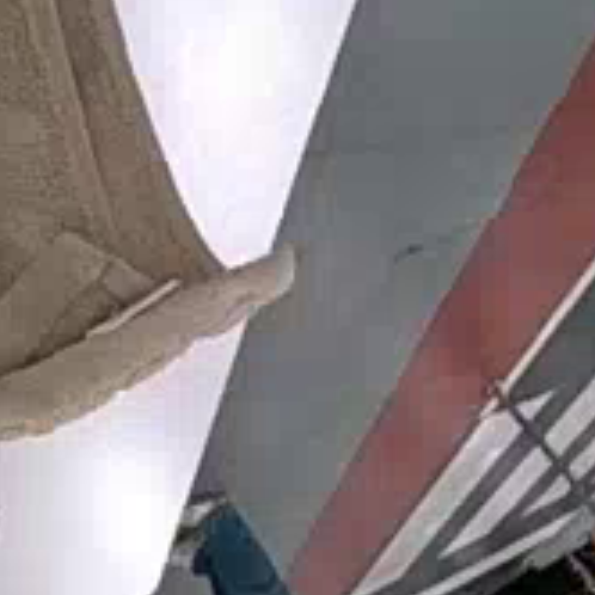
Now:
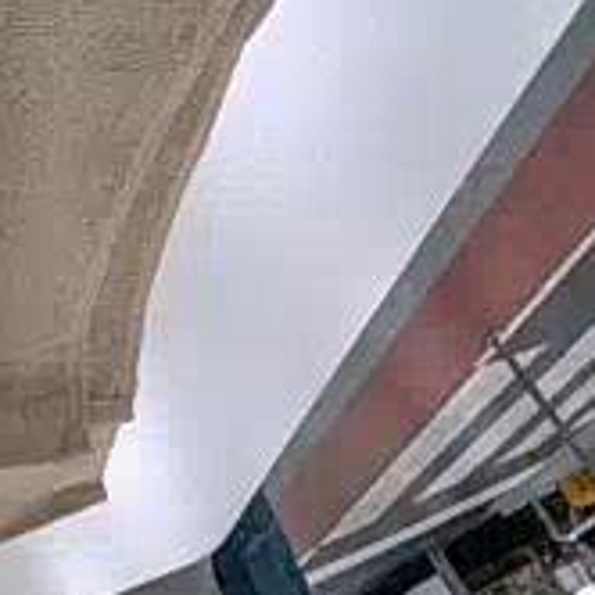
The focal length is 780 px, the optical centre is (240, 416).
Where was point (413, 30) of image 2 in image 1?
[165, 106]
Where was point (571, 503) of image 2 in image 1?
out of view
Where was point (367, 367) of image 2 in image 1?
[367, 421]
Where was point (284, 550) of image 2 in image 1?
out of view
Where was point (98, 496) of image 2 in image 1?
out of view
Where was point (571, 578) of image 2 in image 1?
out of view
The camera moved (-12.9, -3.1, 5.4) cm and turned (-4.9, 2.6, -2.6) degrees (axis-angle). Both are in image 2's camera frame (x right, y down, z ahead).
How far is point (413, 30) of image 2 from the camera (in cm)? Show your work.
Match in image 1: (165, 106)
Lens distortion: small
Without the rotation = (165, 106) rotated by (4.9, -2.6, 2.6) degrees = (142, 20)
Parallax in x = 142 - 413 = -271 px
Pixels from centre = 142 - 240 = -98 px
Depth = (focal length · move right - pixels from centre · move ahead) / parallax = (780 · (-12.9) - (-98) · 5.4) / (-271) = (-10062 - (-529.2)) / (-271) = -9532.8 / (-271) = 35.2 cm
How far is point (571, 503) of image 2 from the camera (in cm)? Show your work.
Match in image 1: out of view, so can't triangulate
Depth by eye ≈ 891.4 cm
